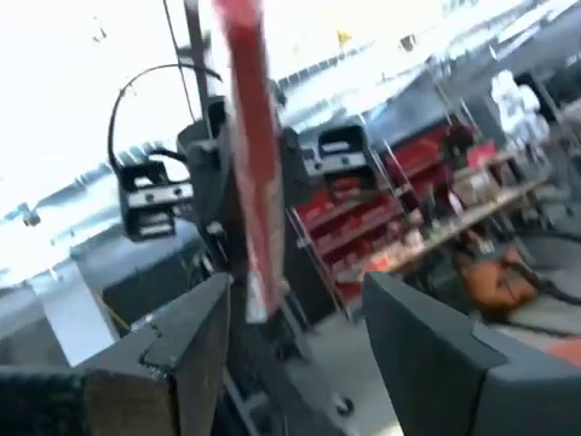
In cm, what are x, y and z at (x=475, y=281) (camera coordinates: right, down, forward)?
(129.9, 45.1, 288.2)

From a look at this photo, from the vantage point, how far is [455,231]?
305.9 centimetres

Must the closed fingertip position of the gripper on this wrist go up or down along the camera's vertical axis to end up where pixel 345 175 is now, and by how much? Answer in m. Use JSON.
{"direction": "up", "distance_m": 0.051}

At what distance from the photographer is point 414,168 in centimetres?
424.4

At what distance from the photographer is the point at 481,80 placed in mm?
4453

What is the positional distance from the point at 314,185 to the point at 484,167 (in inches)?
147.75

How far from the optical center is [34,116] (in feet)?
9.362

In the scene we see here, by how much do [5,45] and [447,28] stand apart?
4.182 m

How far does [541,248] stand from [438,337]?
13.048ft

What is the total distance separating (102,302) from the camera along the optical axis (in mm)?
4172

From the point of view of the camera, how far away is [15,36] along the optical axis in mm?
2140

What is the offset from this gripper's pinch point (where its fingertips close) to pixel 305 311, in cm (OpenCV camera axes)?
(14.0, 92.0, 383.5)

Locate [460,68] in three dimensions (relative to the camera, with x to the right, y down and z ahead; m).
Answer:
(1.861, -1.649, 4.476)

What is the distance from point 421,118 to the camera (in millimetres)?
4416

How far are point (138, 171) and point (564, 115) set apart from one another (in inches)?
148.44

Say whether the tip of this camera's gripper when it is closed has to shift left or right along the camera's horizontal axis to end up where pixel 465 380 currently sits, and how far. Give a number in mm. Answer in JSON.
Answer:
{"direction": "right", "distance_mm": 26}

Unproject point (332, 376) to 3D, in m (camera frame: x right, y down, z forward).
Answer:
(0.327, 1.267, 3.165)

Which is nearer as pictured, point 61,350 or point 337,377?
point 337,377

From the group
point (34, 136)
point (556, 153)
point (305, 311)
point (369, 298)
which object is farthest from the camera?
point (305, 311)

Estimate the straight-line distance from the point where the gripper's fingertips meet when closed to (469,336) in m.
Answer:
0.049

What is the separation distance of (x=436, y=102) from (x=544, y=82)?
1.141 metres

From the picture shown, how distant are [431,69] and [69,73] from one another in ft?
12.104

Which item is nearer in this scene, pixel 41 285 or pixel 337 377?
pixel 337 377

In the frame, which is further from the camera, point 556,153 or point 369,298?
point 556,153

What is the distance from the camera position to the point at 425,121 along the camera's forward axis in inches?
173.58

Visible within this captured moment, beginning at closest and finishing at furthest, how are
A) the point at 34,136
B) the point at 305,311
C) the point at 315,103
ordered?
the point at 34,136, the point at 305,311, the point at 315,103

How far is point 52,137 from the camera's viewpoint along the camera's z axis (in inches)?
125.91
